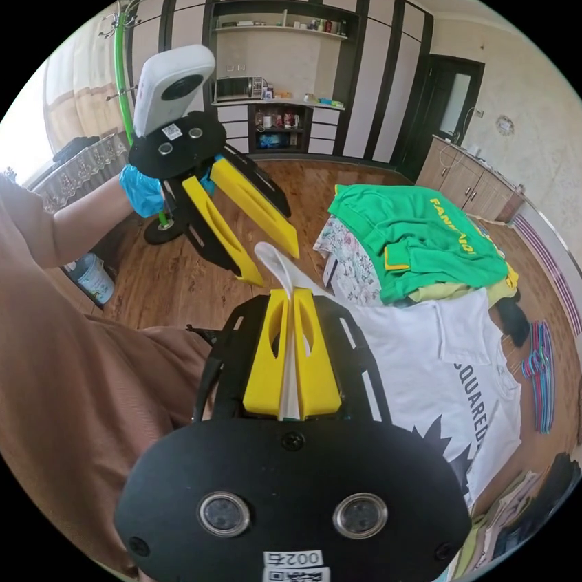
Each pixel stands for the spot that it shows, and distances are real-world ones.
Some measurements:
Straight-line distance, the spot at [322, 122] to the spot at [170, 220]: three hundred thirteen centimetres.
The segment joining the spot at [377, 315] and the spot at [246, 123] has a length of three hundred seventy-nine centimetres.
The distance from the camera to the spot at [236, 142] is two hundred eighty-four centimetres.
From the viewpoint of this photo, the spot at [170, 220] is one hundred ninety-five centimetres away.
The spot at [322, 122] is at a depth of two hundred seventy-one centimetres.
